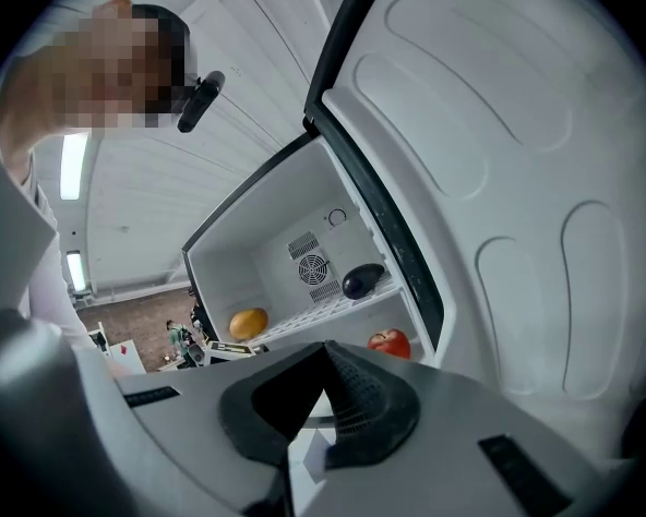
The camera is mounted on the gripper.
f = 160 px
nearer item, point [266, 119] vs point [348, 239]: Point [348, 239]
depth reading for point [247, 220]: 32 cm
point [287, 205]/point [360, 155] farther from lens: Point [287, 205]
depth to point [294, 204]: 35 cm
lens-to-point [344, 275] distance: 41 cm
